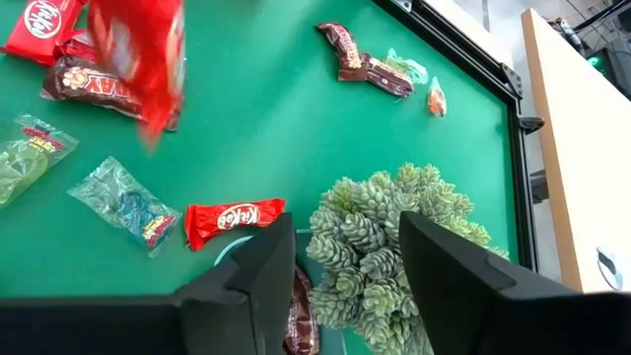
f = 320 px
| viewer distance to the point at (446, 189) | 22.1 centimeters |
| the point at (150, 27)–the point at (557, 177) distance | 68.9 centimeters |
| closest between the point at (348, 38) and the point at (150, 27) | the point at (150, 27) |
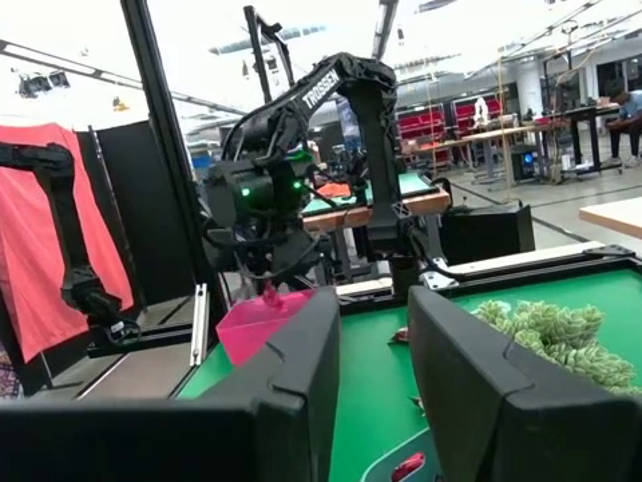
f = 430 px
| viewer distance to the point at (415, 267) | 76.8 centimeters |
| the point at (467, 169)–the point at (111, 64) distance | 393.1 centimeters |
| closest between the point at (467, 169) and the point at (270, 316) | the point at (270, 316) |
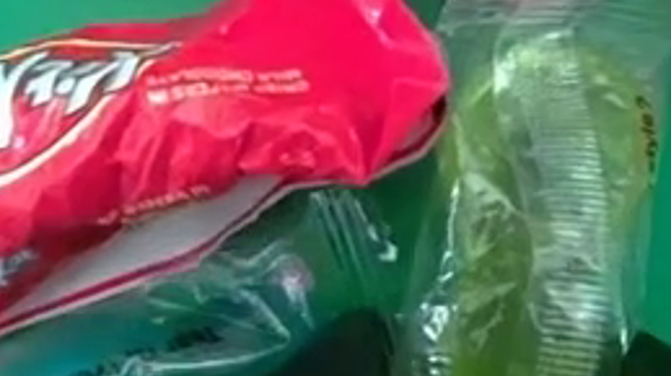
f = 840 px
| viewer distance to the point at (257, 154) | 8.7 centimeters |
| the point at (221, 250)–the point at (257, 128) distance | 2.4 centimeters |
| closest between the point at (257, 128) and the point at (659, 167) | the point at (257, 128) |
